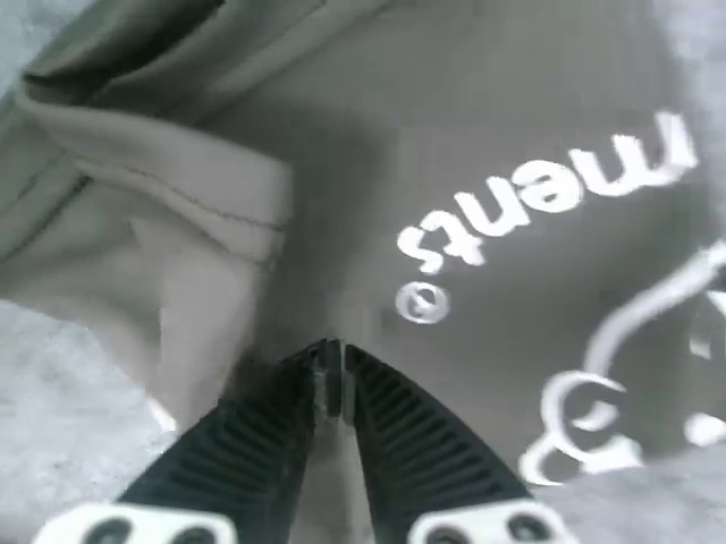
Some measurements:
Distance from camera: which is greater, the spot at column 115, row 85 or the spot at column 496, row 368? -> the spot at column 496, row 368
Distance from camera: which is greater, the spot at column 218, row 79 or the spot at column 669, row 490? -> the spot at column 669, row 490
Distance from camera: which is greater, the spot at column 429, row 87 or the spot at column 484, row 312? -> the spot at column 484, row 312
